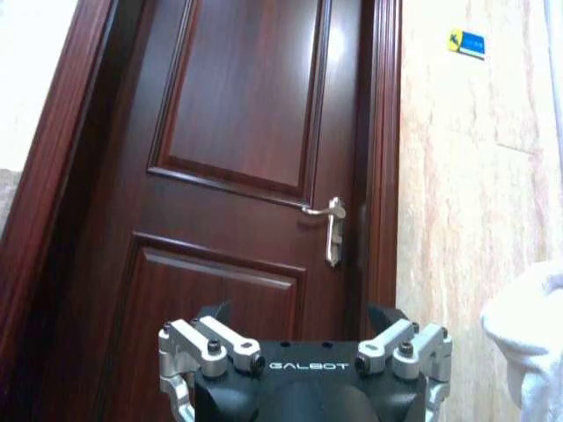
Q: Please identify which of the spot at (501, 221) and the towel at (531, 338) is nearest the camera.
A: the towel at (531, 338)
Q: Please identify which of the spot at (347, 68) and the spot at (382, 258) is nearest the camera.
A: the spot at (382, 258)
Q: Distance of the spot at (155, 199) from camera < 2000 mm? True or false?
A: true
Q: is the spot at (436, 178) closer than 430 mm to the camera
True or false?
A: false
Q: Where along the depth axis is the spot at (340, 176), counting from the camera (millimetres)?
A: 837 mm
Q: From this vantage point, how far off is the spot at (515, 134) (millimetres)?
A: 833 mm
